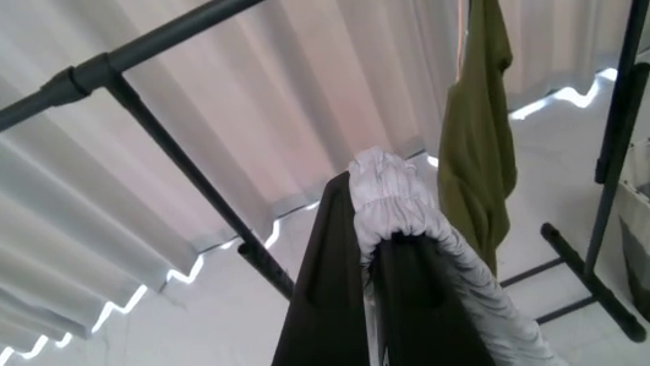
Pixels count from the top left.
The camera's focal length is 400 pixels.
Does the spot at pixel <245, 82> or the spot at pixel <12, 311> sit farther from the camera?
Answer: The spot at pixel <12, 311>
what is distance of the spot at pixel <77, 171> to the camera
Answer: Approximately 135cm
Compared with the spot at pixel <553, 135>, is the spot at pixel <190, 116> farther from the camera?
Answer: Nope
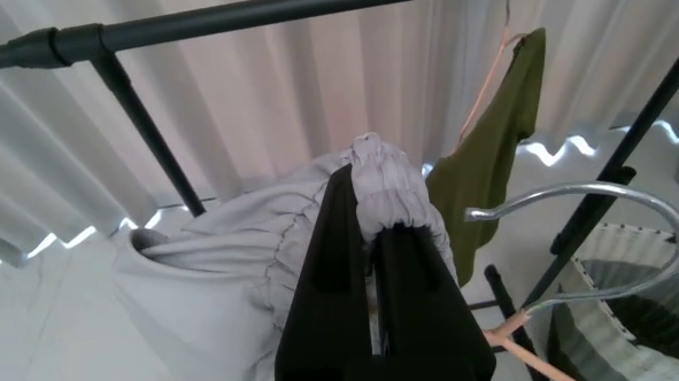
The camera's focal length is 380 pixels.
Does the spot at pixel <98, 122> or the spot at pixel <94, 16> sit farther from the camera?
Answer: The spot at pixel <98, 122>
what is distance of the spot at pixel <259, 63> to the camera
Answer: Approximately 120cm
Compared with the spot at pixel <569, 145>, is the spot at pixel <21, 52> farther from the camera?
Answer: Nope
